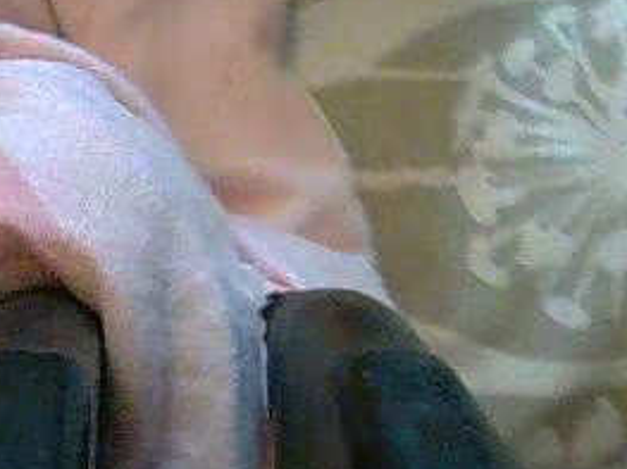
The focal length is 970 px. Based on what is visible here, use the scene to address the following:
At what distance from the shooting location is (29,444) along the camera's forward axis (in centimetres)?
6.1

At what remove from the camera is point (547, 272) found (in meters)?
0.23

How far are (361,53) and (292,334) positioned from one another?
141mm

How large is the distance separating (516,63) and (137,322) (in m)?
0.17

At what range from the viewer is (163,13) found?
0.616 ft

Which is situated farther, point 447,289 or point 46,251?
point 447,289

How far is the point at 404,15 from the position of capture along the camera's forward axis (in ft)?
0.73

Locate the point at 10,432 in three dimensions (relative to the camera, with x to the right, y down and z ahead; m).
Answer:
(-0.021, 0.013, 0.062)

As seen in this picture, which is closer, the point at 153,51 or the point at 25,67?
the point at 25,67

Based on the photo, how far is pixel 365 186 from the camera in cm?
21.1

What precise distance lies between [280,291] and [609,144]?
6.04 inches

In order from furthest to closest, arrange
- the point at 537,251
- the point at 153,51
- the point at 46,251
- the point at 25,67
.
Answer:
the point at 537,251
the point at 153,51
the point at 25,67
the point at 46,251

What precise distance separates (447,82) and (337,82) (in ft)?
0.09

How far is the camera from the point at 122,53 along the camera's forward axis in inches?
7.34

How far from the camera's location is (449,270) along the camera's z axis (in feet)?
0.71

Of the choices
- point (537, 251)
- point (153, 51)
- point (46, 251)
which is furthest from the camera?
point (537, 251)

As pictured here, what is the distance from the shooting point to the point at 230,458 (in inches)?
3.49

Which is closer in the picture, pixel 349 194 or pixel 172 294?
pixel 172 294

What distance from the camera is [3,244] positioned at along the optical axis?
0.08m

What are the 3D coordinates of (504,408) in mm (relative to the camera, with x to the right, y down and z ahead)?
(42, 39, 225)

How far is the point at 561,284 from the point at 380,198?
48mm

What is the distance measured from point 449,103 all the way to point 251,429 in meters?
0.14

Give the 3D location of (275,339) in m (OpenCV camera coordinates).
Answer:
(-0.004, 0.009, 0.086)
